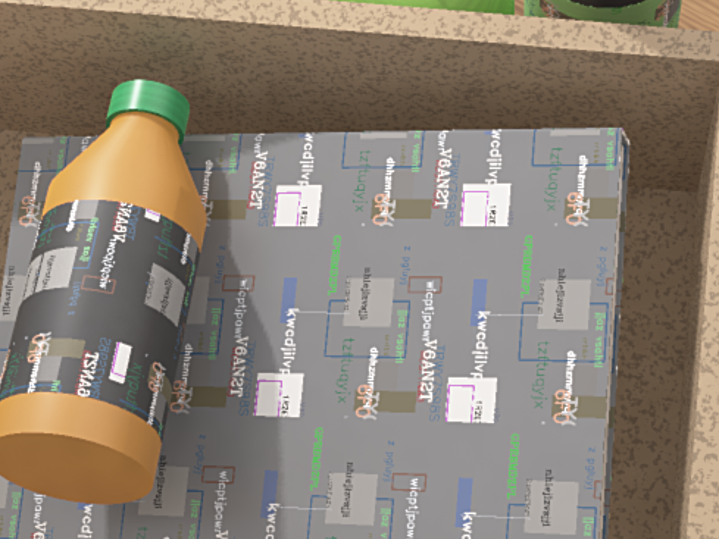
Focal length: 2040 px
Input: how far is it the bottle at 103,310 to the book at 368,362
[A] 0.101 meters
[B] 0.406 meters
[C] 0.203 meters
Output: A
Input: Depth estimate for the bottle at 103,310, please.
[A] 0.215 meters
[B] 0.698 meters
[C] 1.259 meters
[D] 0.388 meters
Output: B
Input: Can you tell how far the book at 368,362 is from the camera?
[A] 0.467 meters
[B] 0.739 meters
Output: B
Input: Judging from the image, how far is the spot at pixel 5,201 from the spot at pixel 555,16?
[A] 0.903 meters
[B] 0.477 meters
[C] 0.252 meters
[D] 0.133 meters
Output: C
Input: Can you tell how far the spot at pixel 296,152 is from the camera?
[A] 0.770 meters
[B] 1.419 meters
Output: A
